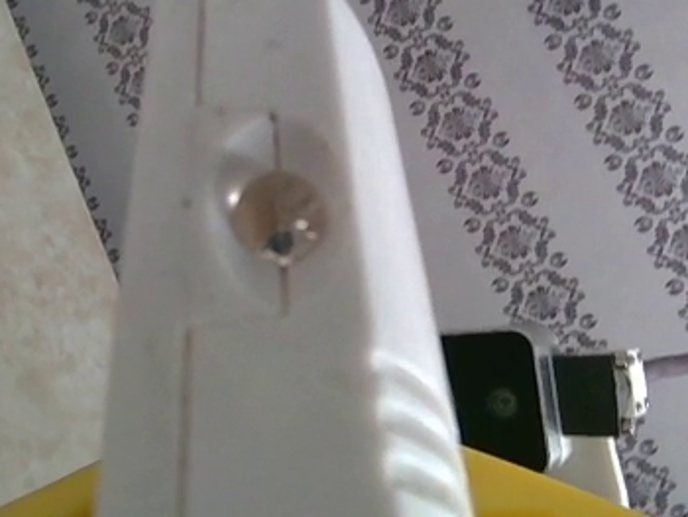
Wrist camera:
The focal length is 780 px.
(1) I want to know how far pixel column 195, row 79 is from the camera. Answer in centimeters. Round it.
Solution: 7 cm.
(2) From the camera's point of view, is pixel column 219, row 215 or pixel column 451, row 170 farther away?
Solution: Pixel column 451, row 170.
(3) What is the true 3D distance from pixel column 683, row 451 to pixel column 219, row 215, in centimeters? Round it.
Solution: 72 cm.
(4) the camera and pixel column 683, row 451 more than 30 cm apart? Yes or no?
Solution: Yes.
